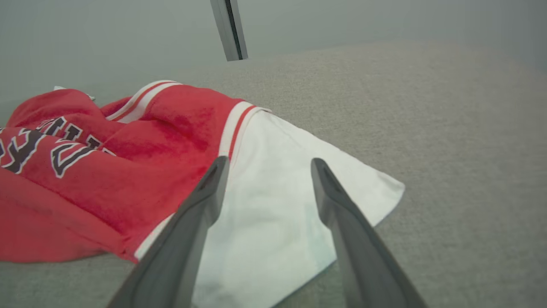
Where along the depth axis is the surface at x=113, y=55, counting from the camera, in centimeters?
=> 59.5 centimeters.
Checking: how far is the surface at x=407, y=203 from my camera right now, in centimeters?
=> The camera is 12.4 centimeters from the surface at x=407, y=203.
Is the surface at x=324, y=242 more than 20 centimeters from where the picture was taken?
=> no
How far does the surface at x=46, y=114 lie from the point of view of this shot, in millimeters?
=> About 195 millimeters.
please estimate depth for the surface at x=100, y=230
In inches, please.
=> About 5.0 inches.
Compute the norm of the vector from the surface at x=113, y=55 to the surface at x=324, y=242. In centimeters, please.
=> They're about 76.3 centimeters apart.
